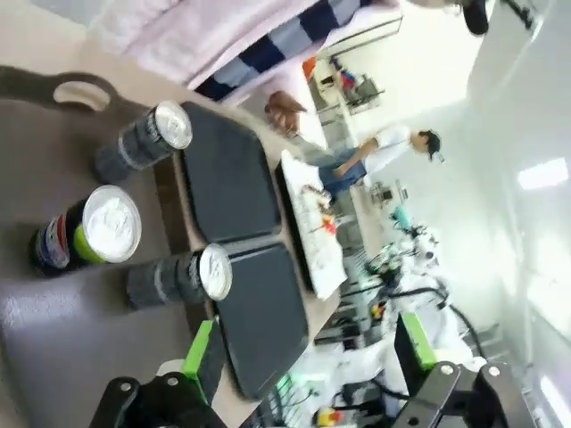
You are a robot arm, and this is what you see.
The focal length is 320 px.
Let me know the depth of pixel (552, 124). Depth: 194 centimeters.
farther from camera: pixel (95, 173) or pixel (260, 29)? Looks like pixel (260, 29).
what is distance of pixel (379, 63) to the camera Pixel (379, 63) sits about 355 centimeters away.
